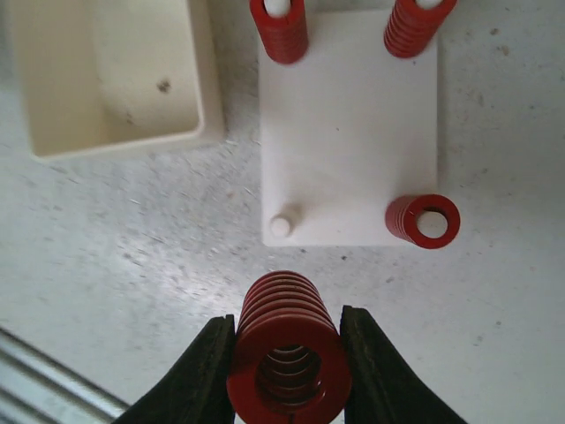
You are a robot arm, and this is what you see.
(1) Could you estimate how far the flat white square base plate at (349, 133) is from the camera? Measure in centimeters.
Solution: About 23.8 cm
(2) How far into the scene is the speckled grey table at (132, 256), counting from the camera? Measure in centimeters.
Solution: About 27.2 cm
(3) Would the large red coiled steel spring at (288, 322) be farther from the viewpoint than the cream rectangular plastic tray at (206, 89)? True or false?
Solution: False
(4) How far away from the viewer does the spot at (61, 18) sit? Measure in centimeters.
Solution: About 24.6 cm
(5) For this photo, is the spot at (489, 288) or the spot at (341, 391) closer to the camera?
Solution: The spot at (341, 391)
